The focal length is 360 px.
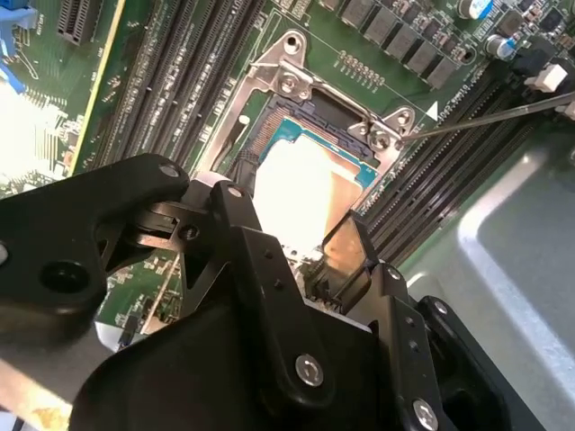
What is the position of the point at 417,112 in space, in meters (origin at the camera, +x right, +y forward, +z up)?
(0.055, 0.151, 0.044)

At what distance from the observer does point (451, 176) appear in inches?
6.65

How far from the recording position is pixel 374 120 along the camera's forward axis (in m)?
0.147

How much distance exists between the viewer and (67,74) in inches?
5.25

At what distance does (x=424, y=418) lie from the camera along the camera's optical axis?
0.221 ft

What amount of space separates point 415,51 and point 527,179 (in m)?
0.086

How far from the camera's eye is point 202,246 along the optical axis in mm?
106

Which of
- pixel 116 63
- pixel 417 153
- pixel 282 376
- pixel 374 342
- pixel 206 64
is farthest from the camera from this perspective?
pixel 417 153

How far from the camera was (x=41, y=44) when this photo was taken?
5.01 inches

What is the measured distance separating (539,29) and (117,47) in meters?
0.152

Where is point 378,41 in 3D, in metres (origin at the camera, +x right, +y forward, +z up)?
(0.033, 0.129, 0.064)

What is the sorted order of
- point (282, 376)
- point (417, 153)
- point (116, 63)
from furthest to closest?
1. point (417, 153)
2. point (116, 63)
3. point (282, 376)

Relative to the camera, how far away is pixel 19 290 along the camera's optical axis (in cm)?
5.4

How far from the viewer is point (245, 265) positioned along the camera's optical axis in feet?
0.268

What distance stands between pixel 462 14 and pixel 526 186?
86mm

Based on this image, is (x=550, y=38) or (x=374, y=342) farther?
(x=550, y=38)

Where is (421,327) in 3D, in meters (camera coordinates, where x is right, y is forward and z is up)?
(0.036, 0.096, -0.030)

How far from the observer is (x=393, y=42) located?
0.425ft

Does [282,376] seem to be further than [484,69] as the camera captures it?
No

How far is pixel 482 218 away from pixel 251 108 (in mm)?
126

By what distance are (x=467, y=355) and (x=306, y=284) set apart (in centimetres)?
11.2

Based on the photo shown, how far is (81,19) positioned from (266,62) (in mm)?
63

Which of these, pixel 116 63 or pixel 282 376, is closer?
pixel 282 376
